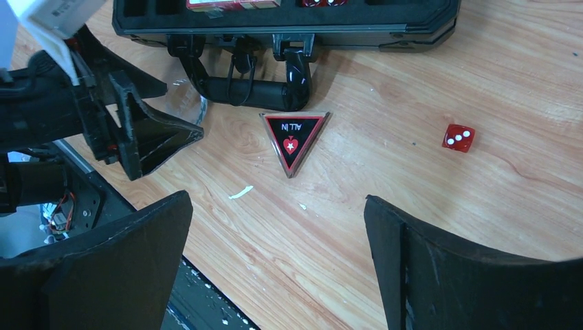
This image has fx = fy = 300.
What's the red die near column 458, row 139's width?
0.7 inches
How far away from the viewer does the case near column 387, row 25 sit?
7.4 inches
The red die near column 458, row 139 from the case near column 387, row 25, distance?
3.6 inches
